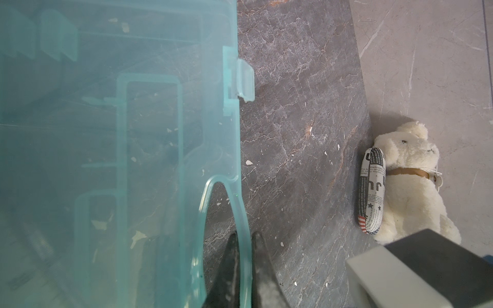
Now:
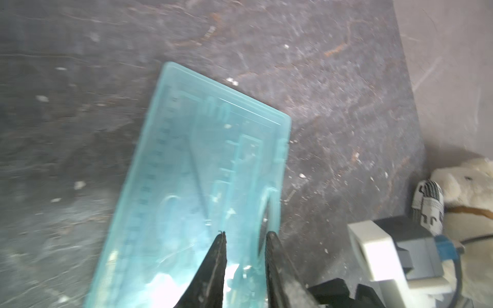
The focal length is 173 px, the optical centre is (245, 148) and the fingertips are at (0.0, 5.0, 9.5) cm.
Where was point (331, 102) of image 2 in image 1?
[279, 67]
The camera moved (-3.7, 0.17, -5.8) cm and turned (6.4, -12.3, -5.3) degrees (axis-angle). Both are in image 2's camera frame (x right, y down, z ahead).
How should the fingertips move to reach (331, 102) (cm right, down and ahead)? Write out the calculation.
Match in image 1: (279, 67)
Lens distortion: small, but non-square pixels can throw off triangulation
Depth ~ 27.8 cm
Right of the camera ~ 13.7 cm
Down from the camera ~ -7.0 cm
Offset = (right, down, depth) - fingertips = (13.7, -7.0, 27.8) - (0.0, 5.0, 9.5) = (13.7, -12.0, 18.3) cm
Between the fingers? no
